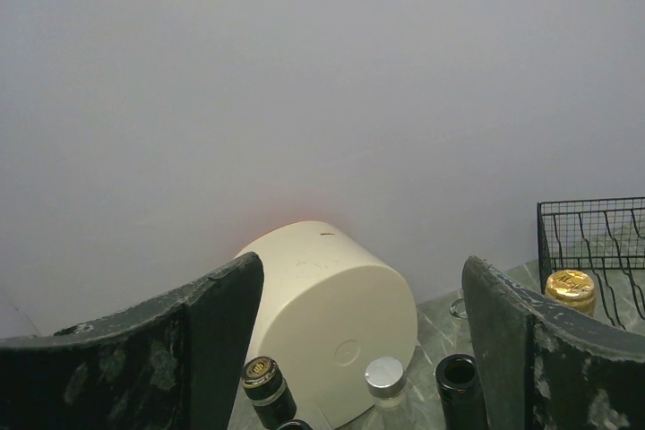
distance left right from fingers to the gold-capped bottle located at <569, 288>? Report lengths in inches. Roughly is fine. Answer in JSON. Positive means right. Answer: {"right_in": 5}
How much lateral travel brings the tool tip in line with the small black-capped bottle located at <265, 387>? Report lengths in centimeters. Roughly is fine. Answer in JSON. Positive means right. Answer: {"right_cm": -8}
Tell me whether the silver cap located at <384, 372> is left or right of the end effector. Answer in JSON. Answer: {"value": "right"}
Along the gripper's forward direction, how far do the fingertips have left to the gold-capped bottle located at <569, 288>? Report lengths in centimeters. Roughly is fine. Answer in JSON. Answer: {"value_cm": 4}
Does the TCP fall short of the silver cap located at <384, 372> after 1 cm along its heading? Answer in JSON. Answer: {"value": true}
